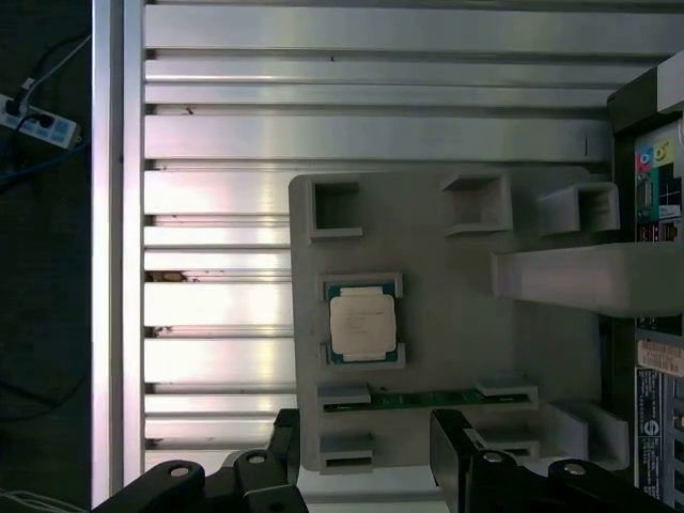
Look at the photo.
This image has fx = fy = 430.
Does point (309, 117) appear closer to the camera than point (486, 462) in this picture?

No

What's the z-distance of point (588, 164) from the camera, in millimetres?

307

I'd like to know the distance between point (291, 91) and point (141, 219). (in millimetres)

140

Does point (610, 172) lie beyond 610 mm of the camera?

No

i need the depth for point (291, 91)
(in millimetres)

302

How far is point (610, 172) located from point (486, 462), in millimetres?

274

